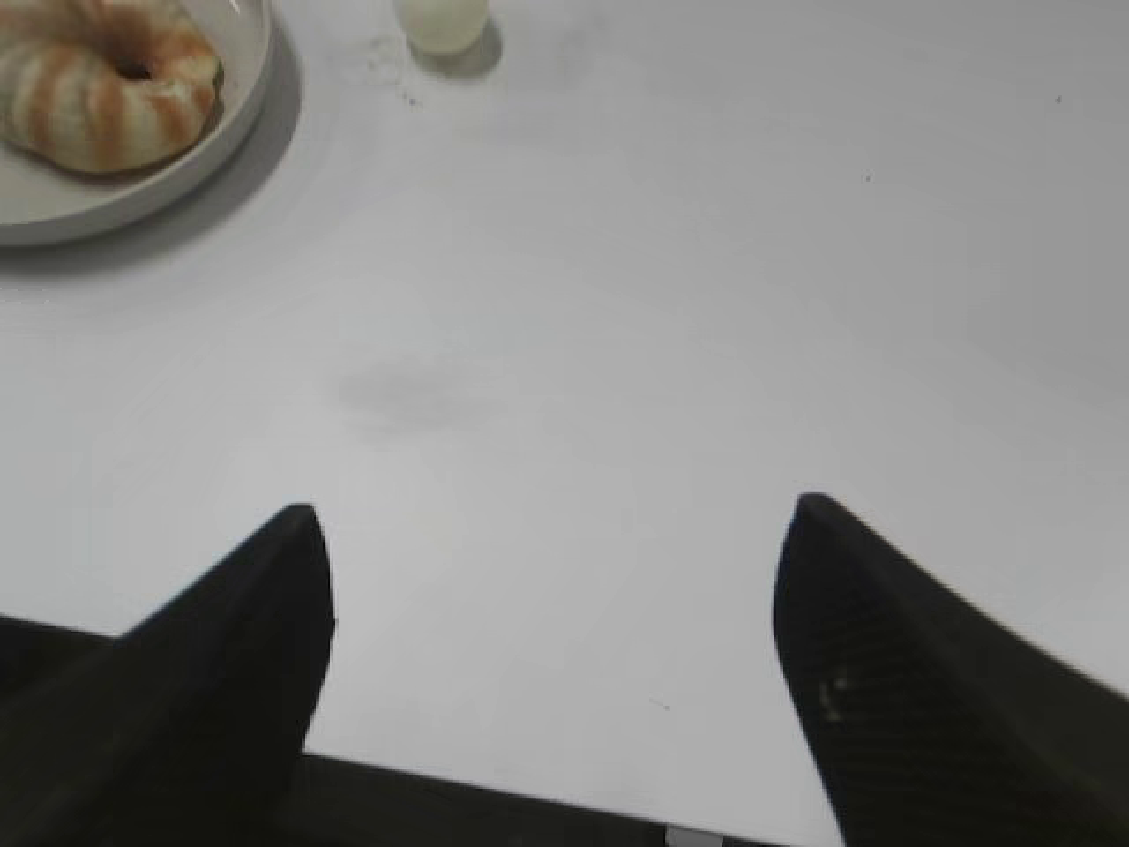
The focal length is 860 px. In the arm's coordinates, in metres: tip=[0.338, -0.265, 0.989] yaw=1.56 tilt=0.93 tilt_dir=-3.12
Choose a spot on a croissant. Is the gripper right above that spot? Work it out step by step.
Croissant: pixel (103, 92)
Going straight down, the gripper lands at: (576, 749)
Error right in the image ~ -0.194 m
Error up in the image ~ 0.257 m
Image right, in the arm's axes = (cos(yaw), sin(yaw)) = (cos(1.56), sin(1.56)) = (0.011, 1.000)
Image up, in the arm's axes = (-sin(yaw), cos(yaw)) = (-1.000, 0.011)
Move = error right * image right + error up * image up = -0.194 * (0.011, 1.000) + 0.257 * (-1.000, 0.011) = (-0.259, -0.191) m
Goal = tip + move = (0.338, -0.265) + (-0.259, -0.191) = (0.079, -0.456) m
Distance to move = sqrt((-0.259)**2 + (-0.191)**2) = 0.322 m
Lined up (within 0.02 m)? 0.322 >= 0.02, so no
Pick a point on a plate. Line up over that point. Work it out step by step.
Plate: pixel (247, 99)
Going straight down, the gripper lands at: (576, 749)
Error right in the image ~ -0.141 m
Error up in the image ~ 0.270 m
Image right, in the arm's axes = (cos(yaw), sin(yaw)) = (cos(1.56), sin(1.56)) = (0.011, 1.000)
Image up, in the arm's axes = (-sin(yaw), cos(yaw)) = (-1.000, 0.011)
Move = error right * image right + error up * image up = -0.141 * (0.011, 1.000) + 0.270 * (-1.000, 0.011) = (-0.272, -0.138) m
Goal = tip + move = (0.338, -0.265) + (-0.272, -0.138) = (0.066, -0.403) m
Distance to move = sqrt((-0.272)**2 + (-0.138)**2) = 0.305 m
Lined up before moving (within 0.02 m)? 0.305 >= 0.02, so no
